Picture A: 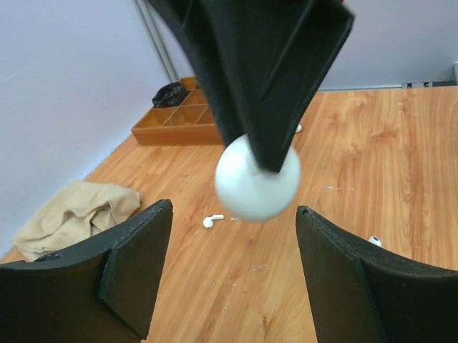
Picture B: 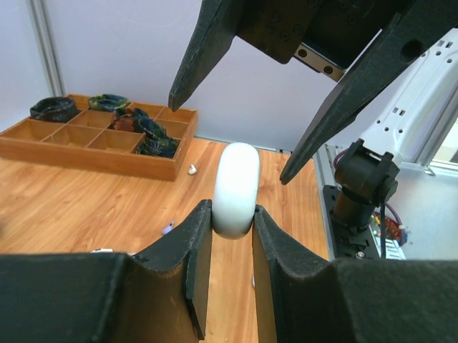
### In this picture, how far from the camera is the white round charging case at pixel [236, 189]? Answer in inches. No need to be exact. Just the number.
5

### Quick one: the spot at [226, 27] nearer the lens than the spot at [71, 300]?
Nope.

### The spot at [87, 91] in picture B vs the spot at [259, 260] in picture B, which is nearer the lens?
spot at [259, 260] in picture B

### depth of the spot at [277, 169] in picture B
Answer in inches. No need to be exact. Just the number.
25

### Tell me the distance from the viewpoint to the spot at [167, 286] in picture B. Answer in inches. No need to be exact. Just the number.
2

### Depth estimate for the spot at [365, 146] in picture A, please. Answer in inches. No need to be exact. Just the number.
18

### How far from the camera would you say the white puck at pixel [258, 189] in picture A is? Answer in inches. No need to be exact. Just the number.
5

